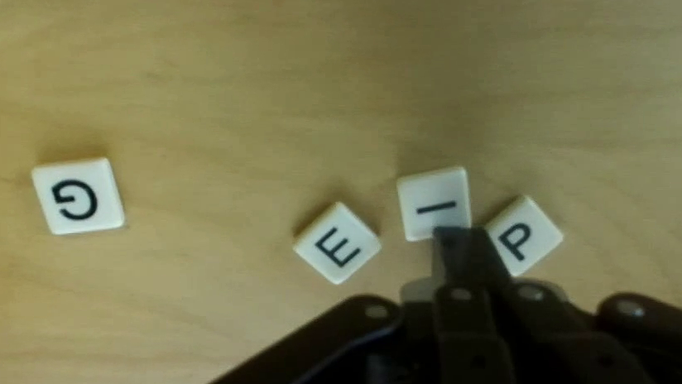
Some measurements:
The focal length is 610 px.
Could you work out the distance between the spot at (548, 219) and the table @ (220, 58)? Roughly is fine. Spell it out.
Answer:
ten centimetres
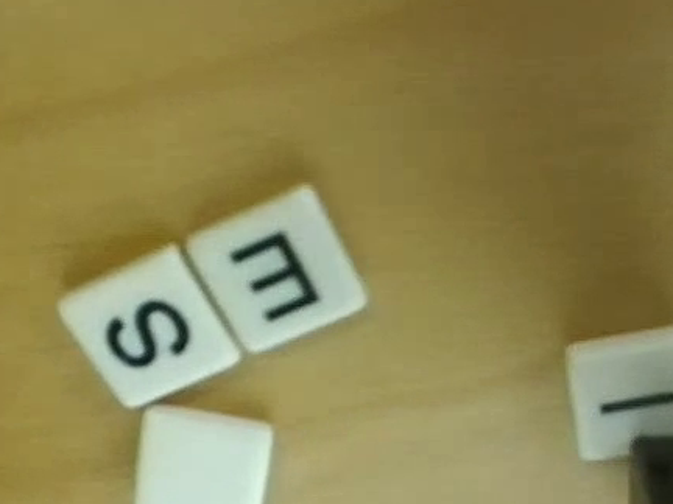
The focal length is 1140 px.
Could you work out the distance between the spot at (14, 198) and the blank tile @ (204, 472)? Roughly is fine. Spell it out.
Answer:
five centimetres
